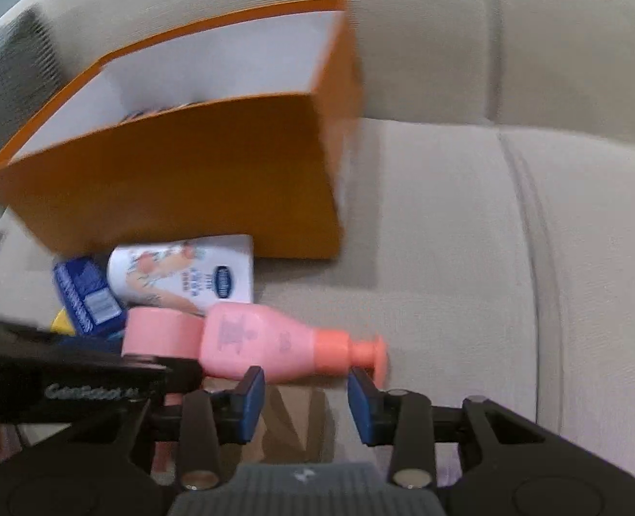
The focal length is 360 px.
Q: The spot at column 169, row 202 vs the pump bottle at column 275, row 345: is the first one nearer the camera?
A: No.
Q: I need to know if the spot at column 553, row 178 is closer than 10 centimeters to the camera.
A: No.
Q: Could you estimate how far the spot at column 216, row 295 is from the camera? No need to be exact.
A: 19 centimeters or so.
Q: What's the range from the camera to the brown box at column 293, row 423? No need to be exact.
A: That's 15 centimeters.
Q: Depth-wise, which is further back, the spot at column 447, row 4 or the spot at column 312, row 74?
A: The farther one is the spot at column 312, row 74.
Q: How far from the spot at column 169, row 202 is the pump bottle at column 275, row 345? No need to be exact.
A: Close to 10 centimeters.
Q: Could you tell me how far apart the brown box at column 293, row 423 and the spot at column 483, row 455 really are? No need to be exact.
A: Roughly 11 centimeters.
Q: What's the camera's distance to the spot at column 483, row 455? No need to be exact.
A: Depth: 6 centimeters.
